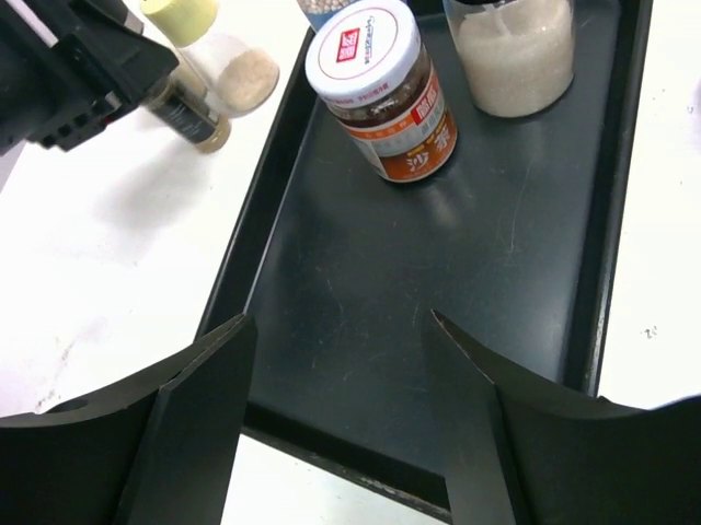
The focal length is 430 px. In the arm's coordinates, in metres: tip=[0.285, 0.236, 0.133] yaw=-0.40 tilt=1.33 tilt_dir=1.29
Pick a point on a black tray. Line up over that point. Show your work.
Black tray: pixel (502, 243)
Where the gripper would land: (434, 374)
Gap right in the picture ≈ 0.047 m
Gap up in the picture ≈ 0.070 m
Picture right, in the arm's axes = (cos(yaw), sin(yaw)) = (cos(-0.40), sin(-0.40)) = (0.921, -0.389)
Picture up, in the arm's axes = (-sin(yaw), cos(yaw)) = (0.389, 0.921)
Move = gap right × picture right + gap up × picture up = 0.047 × (0.921, -0.389) + 0.070 × (0.389, 0.921) = (0.071, 0.046) m
Goal = tip + move = (0.285, 0.236) + (0.071, 0.046) = (0.356, 0.282) m
Length of the move = √(0.071² + 0.046²) = 0.085 m
Lined up already (within 0.02 m)? 0.085 ≥ 0.02, so no
